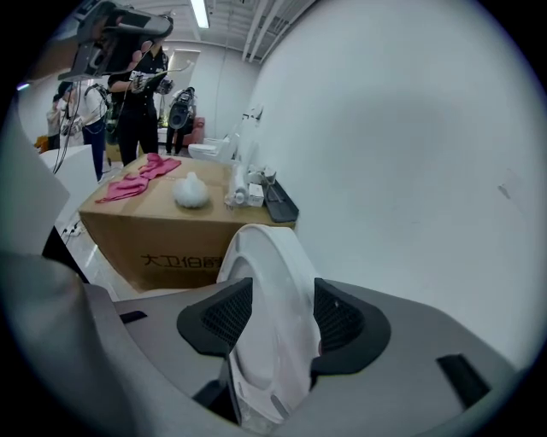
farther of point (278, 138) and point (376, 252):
point (278, 138)
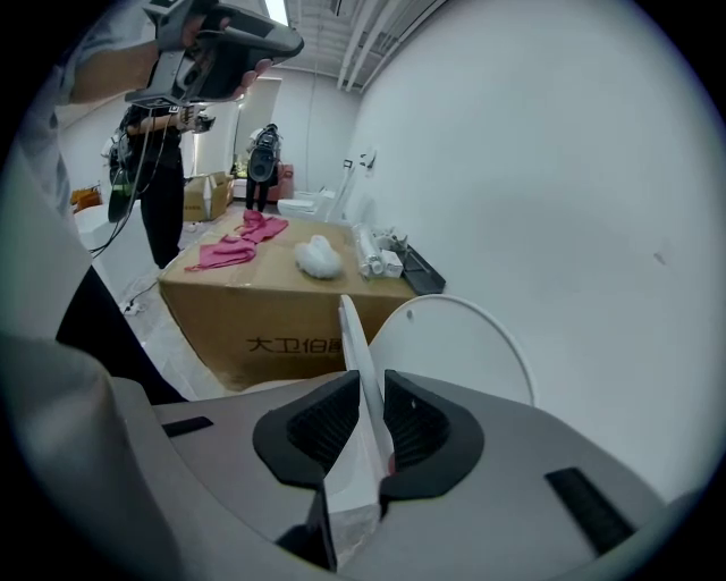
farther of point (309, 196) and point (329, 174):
point (329, 174)
